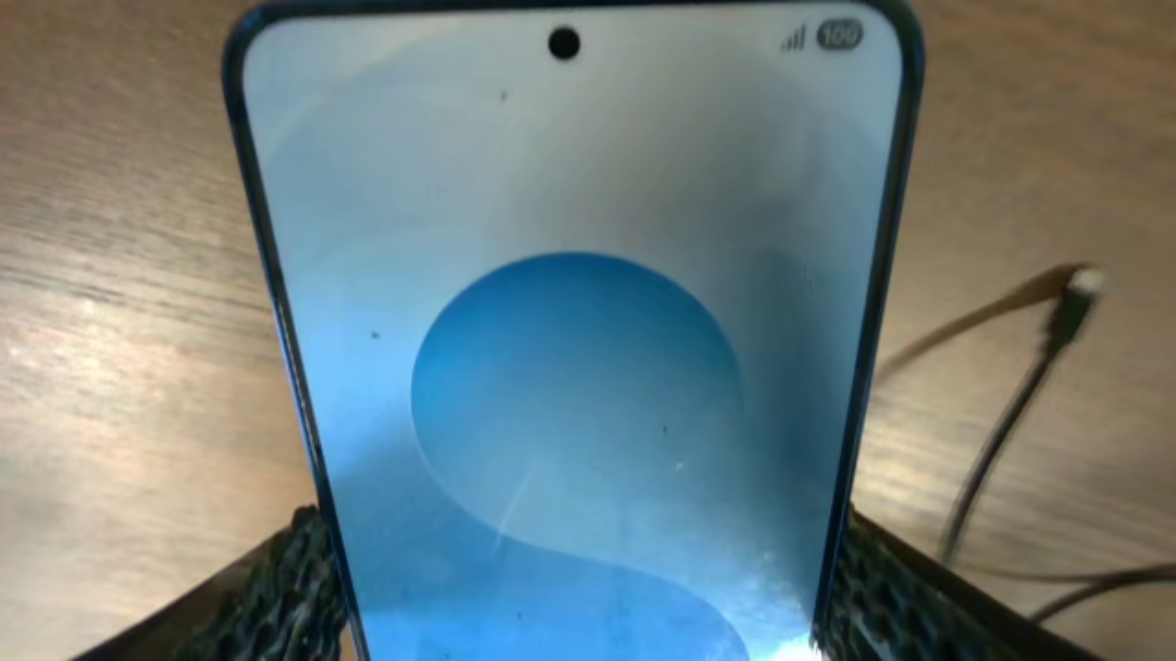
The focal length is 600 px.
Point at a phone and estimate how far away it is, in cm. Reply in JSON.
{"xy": [574, 190], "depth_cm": 6.8}
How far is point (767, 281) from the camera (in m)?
0.07
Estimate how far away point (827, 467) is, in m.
0.08
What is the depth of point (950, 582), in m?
0.07
